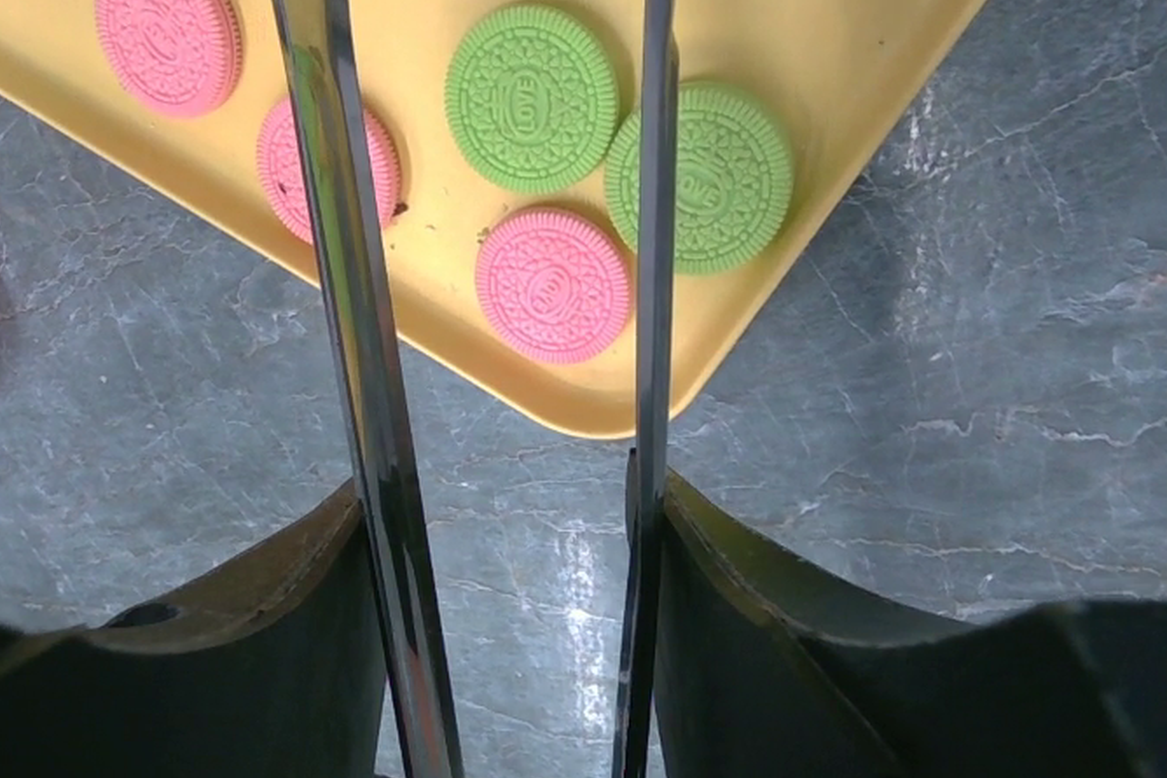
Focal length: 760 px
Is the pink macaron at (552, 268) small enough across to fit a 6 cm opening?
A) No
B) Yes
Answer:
B)
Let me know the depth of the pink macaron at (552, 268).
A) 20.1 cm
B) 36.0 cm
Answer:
A)
